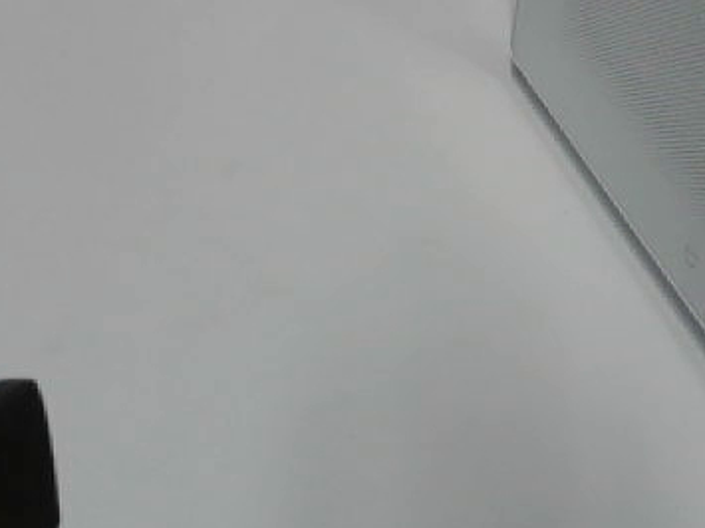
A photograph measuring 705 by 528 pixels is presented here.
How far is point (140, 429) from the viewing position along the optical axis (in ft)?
1.300

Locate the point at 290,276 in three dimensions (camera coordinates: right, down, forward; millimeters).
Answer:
(-27, 5, 439)

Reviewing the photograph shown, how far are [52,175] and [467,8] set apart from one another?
0.241 metres

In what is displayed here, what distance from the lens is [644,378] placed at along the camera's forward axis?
399 mm

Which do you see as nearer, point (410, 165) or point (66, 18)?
point (410, 165)

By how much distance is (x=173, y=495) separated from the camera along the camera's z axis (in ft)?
1.244

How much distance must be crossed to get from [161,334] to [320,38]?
201 mm

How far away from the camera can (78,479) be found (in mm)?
385

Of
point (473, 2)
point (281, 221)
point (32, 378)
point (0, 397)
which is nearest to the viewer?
point (0, 397)

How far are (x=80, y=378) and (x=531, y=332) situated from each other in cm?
18.5

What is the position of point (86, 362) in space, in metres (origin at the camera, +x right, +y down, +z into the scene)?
(-0.107, 0.039, 0.417)

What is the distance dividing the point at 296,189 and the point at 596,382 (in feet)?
0.551

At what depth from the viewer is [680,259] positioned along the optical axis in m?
0.420

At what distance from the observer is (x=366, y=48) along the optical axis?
20.97 inches

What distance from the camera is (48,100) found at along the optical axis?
0.514 meters

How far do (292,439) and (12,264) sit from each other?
0.505 feet

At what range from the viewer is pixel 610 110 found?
1.432 feet

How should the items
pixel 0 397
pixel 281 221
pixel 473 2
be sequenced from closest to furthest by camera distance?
pixel 0 397 → pixel 281 221 → pixel 473 2

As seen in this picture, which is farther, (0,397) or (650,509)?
(650,509)

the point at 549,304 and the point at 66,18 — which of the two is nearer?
the point at 549,304

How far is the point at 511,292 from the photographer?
428 mm

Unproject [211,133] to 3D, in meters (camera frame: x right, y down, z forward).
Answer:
(-0.070, -0.065, 0.496)

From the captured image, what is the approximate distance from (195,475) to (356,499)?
0.201 feet
